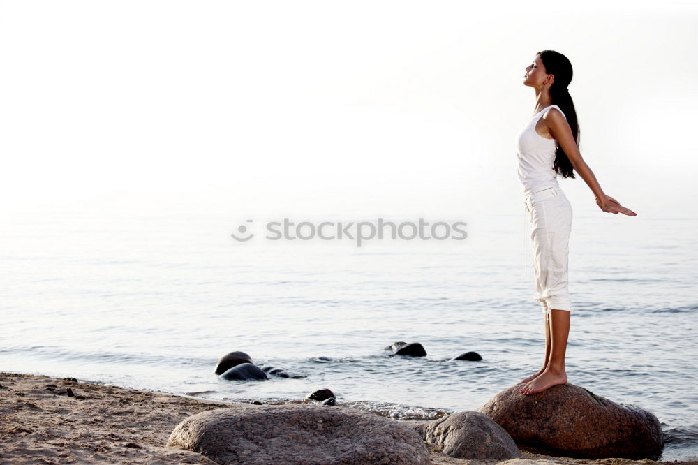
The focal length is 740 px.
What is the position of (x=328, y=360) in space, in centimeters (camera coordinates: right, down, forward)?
(-27, 171, 984)

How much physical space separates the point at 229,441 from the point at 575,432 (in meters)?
2.99

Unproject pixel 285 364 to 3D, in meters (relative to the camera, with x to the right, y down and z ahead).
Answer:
(-0.83, 1.73, 9.63)

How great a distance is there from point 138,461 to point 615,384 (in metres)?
6.16

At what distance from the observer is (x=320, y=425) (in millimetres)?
4590

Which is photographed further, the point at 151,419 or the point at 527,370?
the point at 527,370

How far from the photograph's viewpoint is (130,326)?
12.5 meters

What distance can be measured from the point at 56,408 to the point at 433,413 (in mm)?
3537

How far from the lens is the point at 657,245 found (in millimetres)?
24562

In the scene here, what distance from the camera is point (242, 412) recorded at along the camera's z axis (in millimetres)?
4680

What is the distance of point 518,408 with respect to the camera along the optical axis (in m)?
6.06

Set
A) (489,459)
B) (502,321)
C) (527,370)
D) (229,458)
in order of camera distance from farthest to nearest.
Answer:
(502,321)
(527,370)
(489,459)
(229,458)

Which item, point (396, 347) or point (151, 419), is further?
point (396, 347)

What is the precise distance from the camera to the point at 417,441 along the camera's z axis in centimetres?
459

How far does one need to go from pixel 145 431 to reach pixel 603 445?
11.8 ft

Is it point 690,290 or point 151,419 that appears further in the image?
point 690,290

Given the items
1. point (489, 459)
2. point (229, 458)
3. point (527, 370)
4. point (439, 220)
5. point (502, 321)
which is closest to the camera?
point (229, 458)

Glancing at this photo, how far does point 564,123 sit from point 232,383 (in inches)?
203

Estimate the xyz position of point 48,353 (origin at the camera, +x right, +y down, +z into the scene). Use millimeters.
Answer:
(-4196, 1691, 10297)

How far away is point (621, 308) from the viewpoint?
46.1 feet

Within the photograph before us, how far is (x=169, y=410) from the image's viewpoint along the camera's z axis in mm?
6246

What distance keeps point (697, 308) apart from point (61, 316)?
38.7 feet

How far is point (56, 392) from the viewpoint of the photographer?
6496 millimetres
